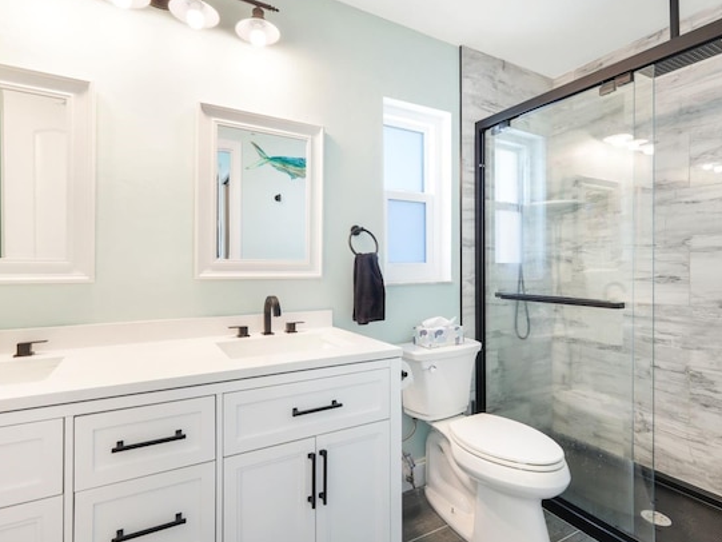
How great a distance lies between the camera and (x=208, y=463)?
1080 mm

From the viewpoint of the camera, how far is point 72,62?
1.36 meters

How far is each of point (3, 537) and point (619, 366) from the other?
2.26m

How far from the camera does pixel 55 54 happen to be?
1335 millimetres

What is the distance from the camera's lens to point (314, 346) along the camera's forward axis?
5.55 ft

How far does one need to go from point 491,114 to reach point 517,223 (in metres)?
0.72

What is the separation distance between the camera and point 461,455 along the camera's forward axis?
1649mm

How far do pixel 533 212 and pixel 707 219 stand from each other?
2.71 feet

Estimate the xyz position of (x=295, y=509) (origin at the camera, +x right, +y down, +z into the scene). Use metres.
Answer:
(-0.21, 0.75, 1.22)

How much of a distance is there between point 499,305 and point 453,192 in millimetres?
720

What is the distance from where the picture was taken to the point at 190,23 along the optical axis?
148cm

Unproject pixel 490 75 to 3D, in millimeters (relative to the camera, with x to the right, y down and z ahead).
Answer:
(801, -1216, 2419)

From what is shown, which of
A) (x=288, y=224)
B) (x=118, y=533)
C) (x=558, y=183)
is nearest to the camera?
(x=118, y=533)

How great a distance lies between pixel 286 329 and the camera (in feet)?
5.60

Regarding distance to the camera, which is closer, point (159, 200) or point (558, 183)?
point (159, 200)

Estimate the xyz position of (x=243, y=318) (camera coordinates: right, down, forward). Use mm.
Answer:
(-509, 204, 1653)

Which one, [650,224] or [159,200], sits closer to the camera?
[159,200]

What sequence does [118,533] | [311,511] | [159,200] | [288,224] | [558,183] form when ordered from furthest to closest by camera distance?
[558,183] > [288,224] > [159,200] > [311,511] > [118,533]

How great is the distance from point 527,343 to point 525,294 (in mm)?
301

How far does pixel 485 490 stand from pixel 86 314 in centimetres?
173

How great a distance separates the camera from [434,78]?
2202 millimetres

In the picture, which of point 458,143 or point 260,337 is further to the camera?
point 458,143

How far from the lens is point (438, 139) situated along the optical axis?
7.50ft
